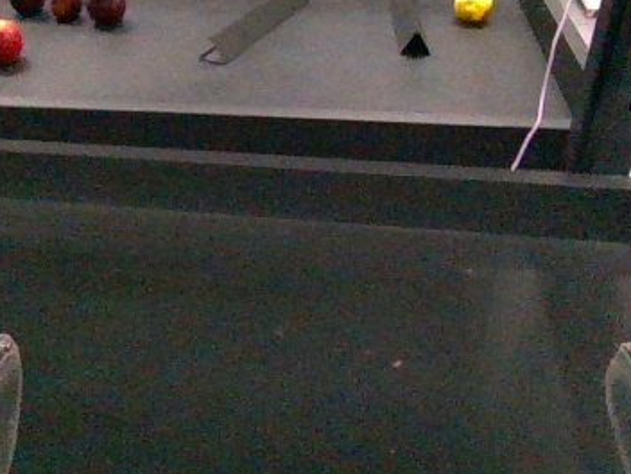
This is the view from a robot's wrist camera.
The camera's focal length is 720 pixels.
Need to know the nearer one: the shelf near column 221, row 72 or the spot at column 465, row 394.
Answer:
spot at column 465, row 394
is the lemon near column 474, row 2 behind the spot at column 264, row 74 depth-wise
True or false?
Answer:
true
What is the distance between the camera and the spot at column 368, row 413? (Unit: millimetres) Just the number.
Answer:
606
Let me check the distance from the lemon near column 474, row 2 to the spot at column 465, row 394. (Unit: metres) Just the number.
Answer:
0.893
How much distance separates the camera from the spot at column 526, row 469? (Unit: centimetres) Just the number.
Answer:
56.8
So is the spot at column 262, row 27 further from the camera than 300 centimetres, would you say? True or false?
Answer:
false
